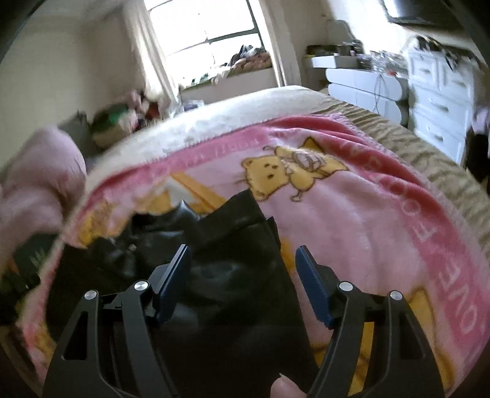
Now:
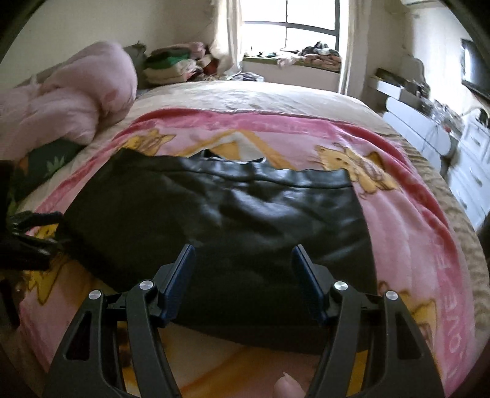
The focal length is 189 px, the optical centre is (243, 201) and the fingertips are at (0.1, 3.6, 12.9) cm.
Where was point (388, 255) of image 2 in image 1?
[338, 260]
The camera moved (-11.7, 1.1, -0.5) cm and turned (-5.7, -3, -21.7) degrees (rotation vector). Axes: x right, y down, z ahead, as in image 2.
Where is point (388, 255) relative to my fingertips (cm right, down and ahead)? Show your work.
In image 1: (338, 260)
Lens distortion: too large to triangulate
Depth: about 20.0 cm
Right of the camera: about 20.6 cm
Down from the camera: about 7.7 cm
Offset = (right, down, depth) - fingertips = (20.6, 7.7, 20.0) - (0.1, 3.6, 12.9) = (20.5, 4.1, 7.1) cm
Between the fingers? no
